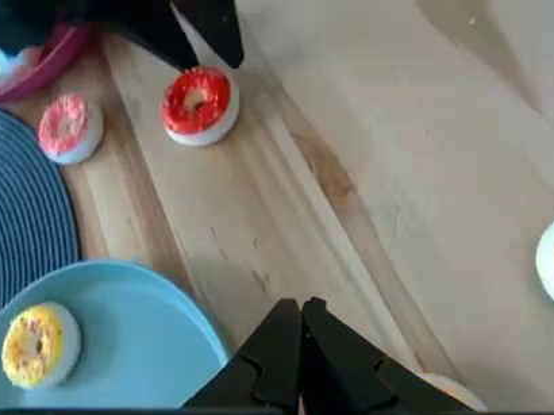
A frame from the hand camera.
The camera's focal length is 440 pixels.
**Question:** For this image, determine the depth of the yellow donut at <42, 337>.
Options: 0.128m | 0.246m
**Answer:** 0.246m

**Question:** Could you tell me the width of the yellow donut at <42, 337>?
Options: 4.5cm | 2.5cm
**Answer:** 4.5cm

